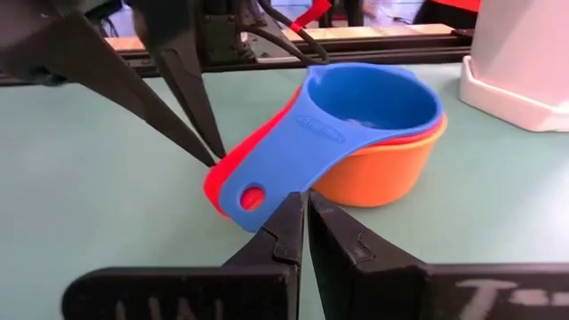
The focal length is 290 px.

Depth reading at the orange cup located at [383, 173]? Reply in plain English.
The depth is 14.5 centimetres.
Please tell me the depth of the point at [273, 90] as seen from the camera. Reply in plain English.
About 27.2 centimetres from the camera.
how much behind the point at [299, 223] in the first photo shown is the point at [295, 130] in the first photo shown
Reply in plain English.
That's about 5.2 centimetres.
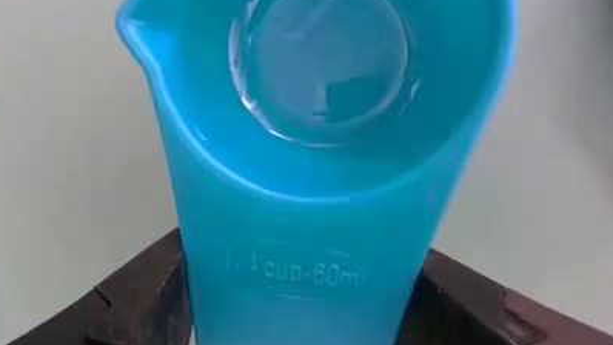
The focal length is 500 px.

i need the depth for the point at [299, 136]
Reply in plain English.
It's about 10.3 centimetres away.
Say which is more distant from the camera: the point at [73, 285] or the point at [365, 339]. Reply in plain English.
The point at [73, 285].
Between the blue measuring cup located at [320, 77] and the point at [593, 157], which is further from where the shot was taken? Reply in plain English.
the point at [593, 157]
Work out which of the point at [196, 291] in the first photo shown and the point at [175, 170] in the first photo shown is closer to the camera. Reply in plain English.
The point at [196, 291] in the first photo shown sits closer.
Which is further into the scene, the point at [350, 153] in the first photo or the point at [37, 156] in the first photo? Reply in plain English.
Probably the point at [37, 156] in the first photo.
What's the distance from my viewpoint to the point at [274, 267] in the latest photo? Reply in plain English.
The depth is 8.1 centimetres.
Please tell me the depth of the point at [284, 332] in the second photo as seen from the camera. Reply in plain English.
It's about 8.8 centimetres away.
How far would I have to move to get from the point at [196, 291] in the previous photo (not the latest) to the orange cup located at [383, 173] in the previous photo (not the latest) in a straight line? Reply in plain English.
It comes to 12.6 centimetres.
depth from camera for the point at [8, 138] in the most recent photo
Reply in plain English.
16.5 centimetres.
